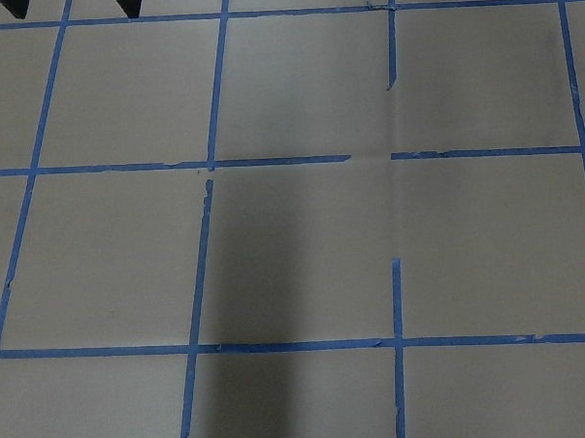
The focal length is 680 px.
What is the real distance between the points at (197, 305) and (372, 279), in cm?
21.2
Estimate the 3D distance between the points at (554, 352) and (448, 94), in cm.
35.7
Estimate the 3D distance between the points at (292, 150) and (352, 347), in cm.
27.0
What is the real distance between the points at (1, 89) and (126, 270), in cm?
34.9
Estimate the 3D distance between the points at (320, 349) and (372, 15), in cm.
47.7
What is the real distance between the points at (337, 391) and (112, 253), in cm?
33.5
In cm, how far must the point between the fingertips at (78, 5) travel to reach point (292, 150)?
39.5
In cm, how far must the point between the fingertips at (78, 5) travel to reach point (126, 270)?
40.2
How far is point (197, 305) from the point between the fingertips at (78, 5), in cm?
40.5
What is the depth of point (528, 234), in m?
0.832
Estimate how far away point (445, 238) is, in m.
0.834
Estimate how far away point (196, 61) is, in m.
0.959
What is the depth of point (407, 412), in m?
0.750
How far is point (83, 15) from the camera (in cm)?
100.4
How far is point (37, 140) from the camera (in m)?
0.924
